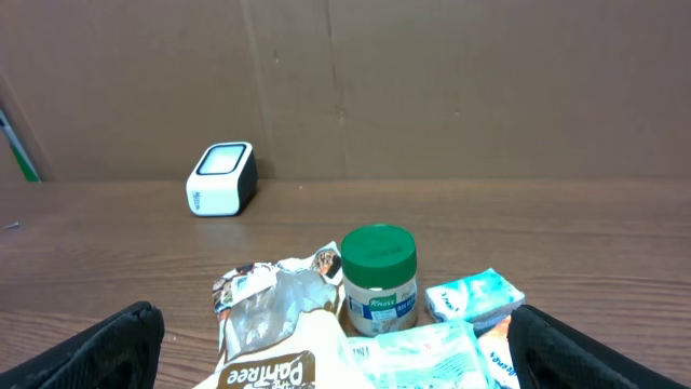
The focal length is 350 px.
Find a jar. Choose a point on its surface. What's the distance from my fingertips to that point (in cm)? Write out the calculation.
Where the fingertips would meet: pixel (341, 321), depth ≈ 9.5 cm
Jar: pixel (378, 247), depth ≈ 29.9 cm
Forward = object depth - fingertip depth = 29.9 - 9.5 = 20.4 cm
Right of the fingertips ≈ 3.1 cm
Down from the fingertips ≈ 1.2 cm
Total distance = √(forward² + right² + down²) = √(20.4² + 3.1² + 1.2²) = 20.7 cm
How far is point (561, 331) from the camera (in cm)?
7.7
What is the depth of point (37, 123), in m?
0.82
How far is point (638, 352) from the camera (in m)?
0.27
